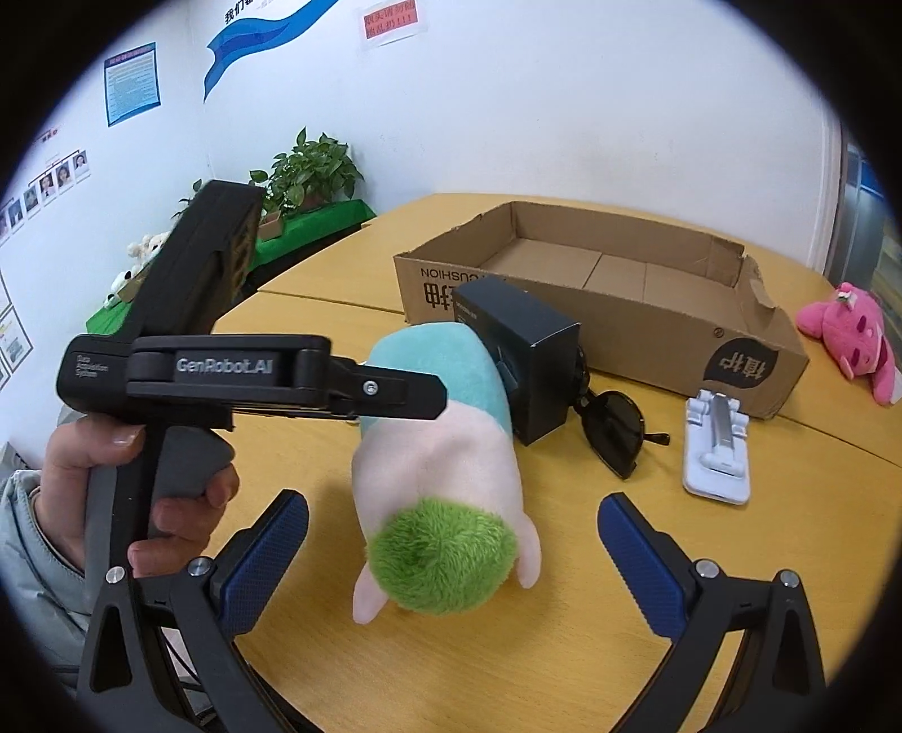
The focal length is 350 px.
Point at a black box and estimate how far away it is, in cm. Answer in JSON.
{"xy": [525, 350], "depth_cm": 19.9}
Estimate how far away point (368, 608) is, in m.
0.146
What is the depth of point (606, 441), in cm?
23.5
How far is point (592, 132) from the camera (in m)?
0.759
